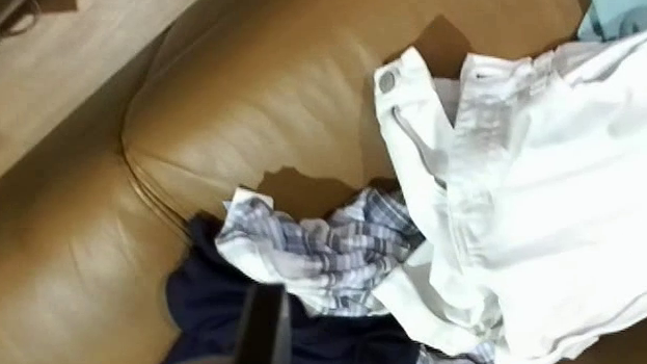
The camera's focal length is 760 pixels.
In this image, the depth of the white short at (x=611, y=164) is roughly 0.573 meters.
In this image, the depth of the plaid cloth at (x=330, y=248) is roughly 0.663 meters.
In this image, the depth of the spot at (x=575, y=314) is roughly 0.623 meters.
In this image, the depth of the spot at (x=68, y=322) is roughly 0.789 meters.
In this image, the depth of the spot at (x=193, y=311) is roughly 0.700 meters.
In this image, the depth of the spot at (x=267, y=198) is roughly 0.698 meters.
